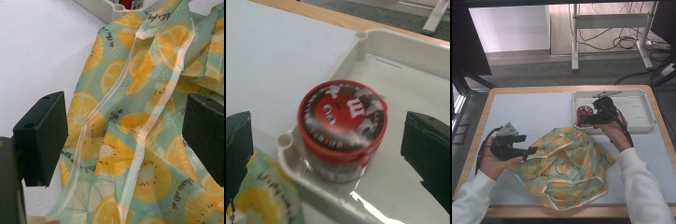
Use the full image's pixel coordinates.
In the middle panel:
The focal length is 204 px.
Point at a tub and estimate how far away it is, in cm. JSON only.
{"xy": [341, 119], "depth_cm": 13.9}
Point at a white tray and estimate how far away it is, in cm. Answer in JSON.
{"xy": [434, 70], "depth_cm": 24.9}
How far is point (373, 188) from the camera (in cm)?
18.9
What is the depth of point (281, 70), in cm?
28.5
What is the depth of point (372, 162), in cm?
20.3
